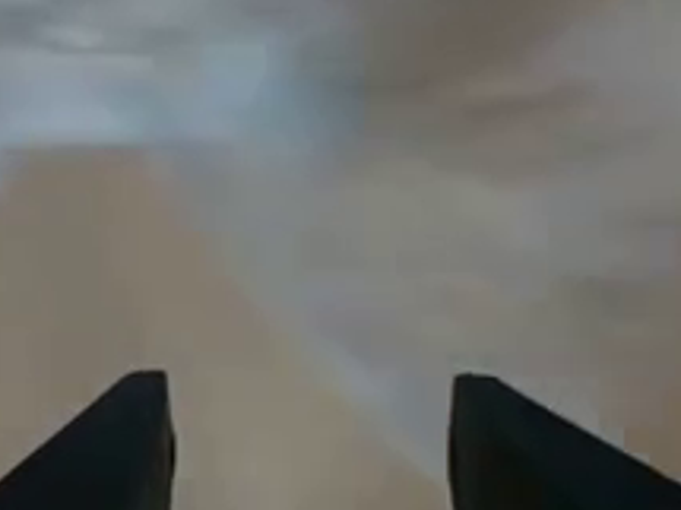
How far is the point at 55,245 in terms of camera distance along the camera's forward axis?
0.902ft

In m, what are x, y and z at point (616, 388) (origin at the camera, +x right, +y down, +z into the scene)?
(0.061, 0.030, 0.242)

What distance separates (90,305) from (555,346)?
0.118 m

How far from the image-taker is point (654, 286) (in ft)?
0.801

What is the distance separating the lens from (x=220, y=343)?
261 mm

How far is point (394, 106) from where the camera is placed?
0.862 feet

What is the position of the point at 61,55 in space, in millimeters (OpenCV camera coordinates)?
(-79, -57, 284)

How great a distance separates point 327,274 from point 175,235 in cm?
4.2

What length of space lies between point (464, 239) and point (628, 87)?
0.171 feet

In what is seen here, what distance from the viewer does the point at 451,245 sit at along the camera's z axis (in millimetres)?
255

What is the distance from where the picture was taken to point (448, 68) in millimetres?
262

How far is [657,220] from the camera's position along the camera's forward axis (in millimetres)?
247

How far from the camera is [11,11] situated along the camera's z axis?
0.290 meters

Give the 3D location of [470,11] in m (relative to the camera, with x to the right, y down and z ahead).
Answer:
(0.031, -0.061, 0.263)

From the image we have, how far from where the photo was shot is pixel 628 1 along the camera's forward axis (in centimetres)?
25.6

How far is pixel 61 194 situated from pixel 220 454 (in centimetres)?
8.3

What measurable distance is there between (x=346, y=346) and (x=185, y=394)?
43 mm
